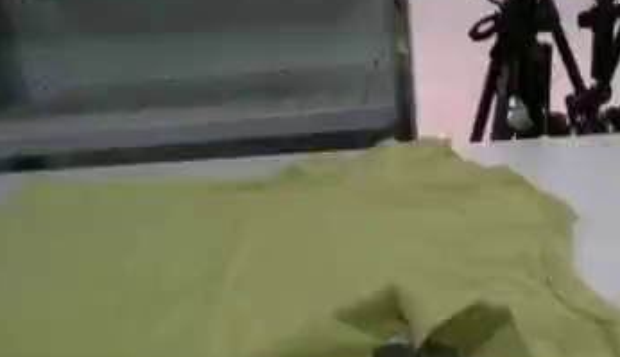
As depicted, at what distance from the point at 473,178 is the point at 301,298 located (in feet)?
0.71

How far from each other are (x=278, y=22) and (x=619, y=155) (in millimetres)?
994

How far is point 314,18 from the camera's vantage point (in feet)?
4.53

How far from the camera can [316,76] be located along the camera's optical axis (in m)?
1.34

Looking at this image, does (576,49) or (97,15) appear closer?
(576,49)

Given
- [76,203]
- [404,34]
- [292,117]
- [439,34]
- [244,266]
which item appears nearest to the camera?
[244,266]

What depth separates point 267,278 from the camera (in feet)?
1.30

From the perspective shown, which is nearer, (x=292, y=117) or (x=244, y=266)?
(x=244, y=266)

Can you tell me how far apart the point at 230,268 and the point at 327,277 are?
0.07 m

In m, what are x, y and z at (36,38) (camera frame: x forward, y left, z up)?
(1.498, 0.616, 0.315)

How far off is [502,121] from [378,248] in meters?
0.78

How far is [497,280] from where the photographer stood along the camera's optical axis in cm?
34.9

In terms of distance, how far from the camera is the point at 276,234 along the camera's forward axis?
18.29 inches

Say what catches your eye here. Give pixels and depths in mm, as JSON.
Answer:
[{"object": "T-shirt", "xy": [233, 275], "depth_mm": 410}]

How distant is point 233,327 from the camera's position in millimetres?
348

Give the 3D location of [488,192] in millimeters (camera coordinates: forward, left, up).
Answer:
(479, -148, -12)

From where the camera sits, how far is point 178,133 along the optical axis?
112.7 cm

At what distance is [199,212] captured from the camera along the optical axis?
0.53 m
